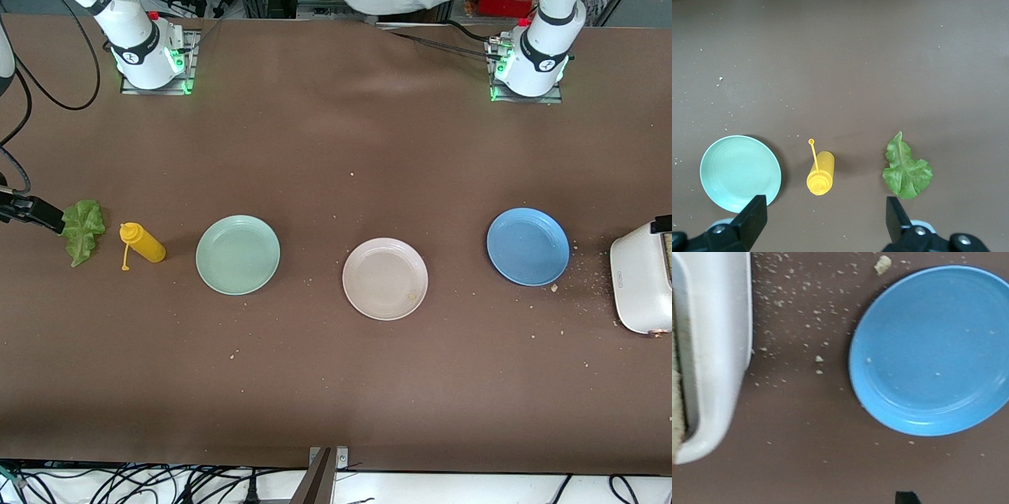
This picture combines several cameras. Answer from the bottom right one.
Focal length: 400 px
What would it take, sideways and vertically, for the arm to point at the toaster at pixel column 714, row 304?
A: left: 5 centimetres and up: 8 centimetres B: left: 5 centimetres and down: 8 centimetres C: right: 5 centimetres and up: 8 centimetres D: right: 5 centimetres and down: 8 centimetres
A: left: 5 centimetres and up: 8 centimetres

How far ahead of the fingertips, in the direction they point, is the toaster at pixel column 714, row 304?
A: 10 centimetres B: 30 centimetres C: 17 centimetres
A: 10 centimetres

